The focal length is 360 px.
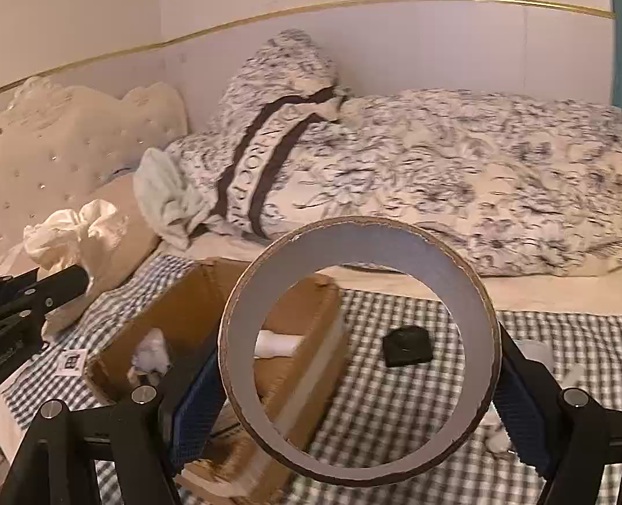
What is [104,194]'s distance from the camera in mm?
886

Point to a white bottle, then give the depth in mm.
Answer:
[275, 344], 508 mm

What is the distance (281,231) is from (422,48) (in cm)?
89.6

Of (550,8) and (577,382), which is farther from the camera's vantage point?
(550,8)

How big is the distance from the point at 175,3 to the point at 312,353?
1911 millimetres

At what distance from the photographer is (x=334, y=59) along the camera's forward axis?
1253 millimetres

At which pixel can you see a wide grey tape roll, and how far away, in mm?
(361, 256), 120 mm

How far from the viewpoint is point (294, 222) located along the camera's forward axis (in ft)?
2.229

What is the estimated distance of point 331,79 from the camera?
100.7 centimetres

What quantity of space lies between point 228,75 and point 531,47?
4.294 ft

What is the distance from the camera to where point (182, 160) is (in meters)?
0.833

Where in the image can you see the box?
[302,331]

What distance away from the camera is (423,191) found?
2.029 feet

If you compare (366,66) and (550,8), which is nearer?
(550,8)

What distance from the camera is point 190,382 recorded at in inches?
3.21

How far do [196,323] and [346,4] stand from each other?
48.38 inches

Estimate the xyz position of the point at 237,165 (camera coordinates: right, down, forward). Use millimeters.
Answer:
(-158, -181, 729)

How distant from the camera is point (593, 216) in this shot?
1.668 ft

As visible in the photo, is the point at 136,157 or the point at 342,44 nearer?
the point at 342,44

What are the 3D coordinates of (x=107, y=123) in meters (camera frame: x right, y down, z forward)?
(-0.939, -0.553, 1.346)
